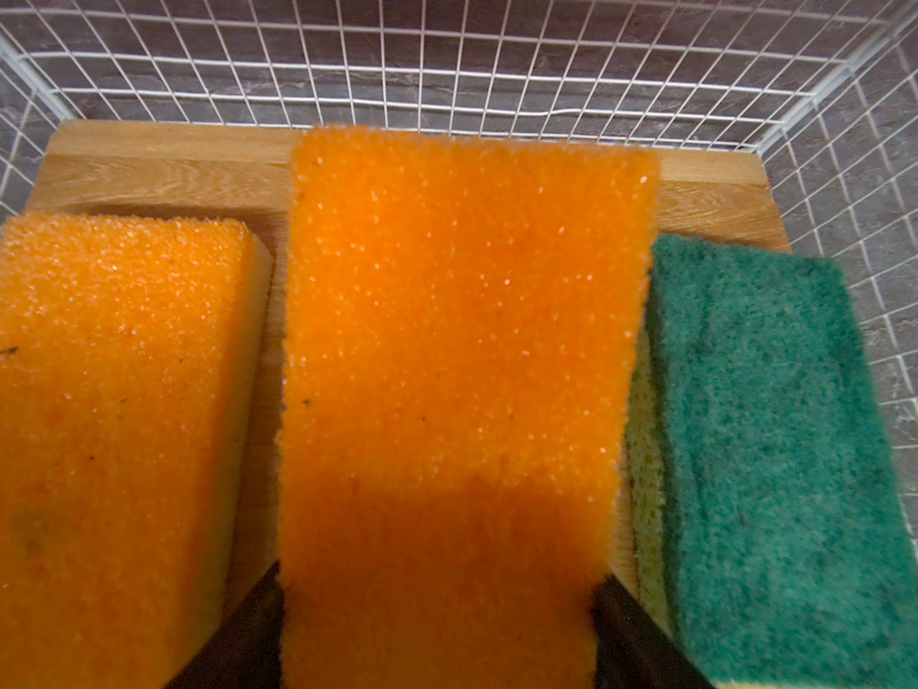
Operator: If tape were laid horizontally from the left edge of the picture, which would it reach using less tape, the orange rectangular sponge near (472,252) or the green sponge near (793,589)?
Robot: the orange rectangular sponge
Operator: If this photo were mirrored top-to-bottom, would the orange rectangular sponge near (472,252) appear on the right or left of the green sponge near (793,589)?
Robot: left
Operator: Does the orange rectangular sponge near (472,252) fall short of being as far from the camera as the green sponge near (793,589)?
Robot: yes
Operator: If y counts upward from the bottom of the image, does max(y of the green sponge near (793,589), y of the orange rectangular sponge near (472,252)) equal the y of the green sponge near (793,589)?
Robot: no
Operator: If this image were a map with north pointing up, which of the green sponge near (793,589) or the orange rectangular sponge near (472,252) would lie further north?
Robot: the orange rectangular sponge
